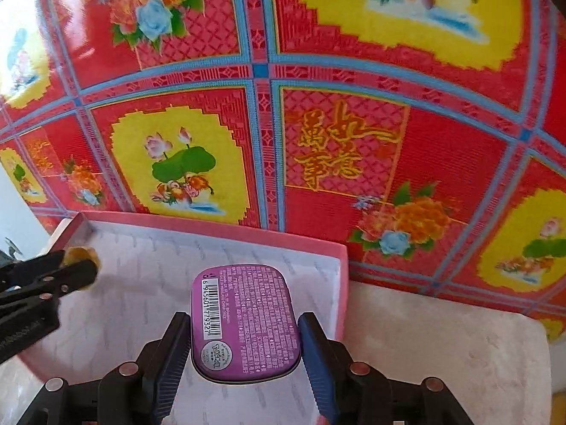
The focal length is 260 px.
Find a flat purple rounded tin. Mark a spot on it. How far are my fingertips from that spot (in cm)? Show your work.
Where the fingertips would meet: at (248, 322), depth ≈ 12.9 cm
Flat purple rounded tin: at (246, 319), depth ≈ 11.0 cm
Ahead = object depth − fingertip depth = 11.0 − 12.9 = -1.9 cm
Right of the fingertips ≈ -0.1 cm
Down from the fingertips ≈ -0.7 cm
Distance = √(ahead² + right² + down²) = √((-1.9)² + (-0.1)² + (-0.7)²) = 2.0 cm
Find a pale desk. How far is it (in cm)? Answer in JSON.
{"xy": [459, 357], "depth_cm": 14.4}
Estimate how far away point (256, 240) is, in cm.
21.1
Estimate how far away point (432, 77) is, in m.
0.077
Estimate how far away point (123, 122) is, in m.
0.158
